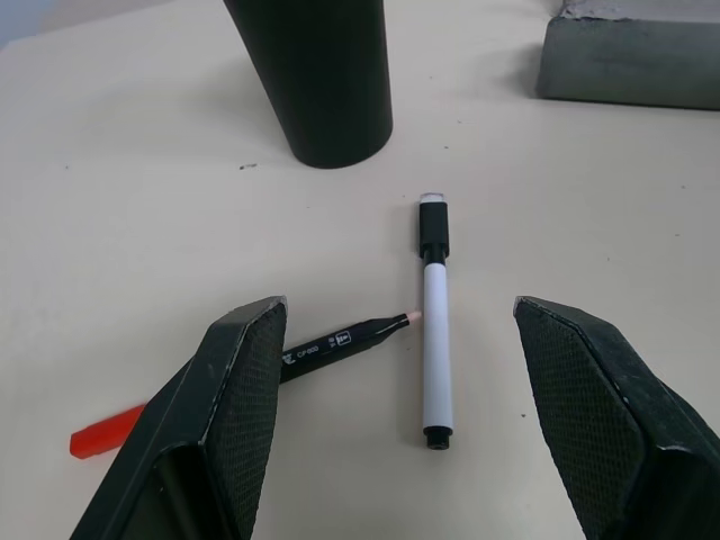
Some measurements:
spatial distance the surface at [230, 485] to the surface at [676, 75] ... 26cm.
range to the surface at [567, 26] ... 22cm.
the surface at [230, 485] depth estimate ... 6cm.
